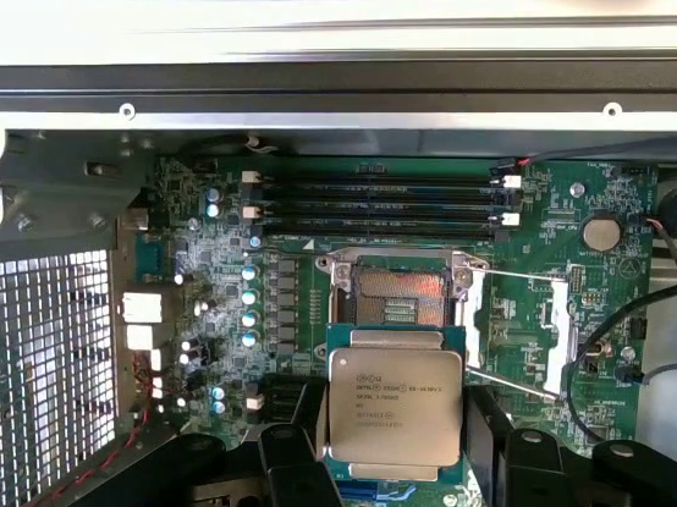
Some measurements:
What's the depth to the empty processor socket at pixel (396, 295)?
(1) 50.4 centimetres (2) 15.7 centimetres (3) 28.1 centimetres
(3)
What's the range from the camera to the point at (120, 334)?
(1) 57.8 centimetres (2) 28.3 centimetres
(2)
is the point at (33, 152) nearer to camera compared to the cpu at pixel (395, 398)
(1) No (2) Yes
(1)
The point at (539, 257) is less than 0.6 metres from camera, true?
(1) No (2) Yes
(2)
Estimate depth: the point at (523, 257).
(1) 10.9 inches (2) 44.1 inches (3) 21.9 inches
(1)
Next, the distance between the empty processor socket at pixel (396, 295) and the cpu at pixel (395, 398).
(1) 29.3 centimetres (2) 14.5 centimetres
(2)
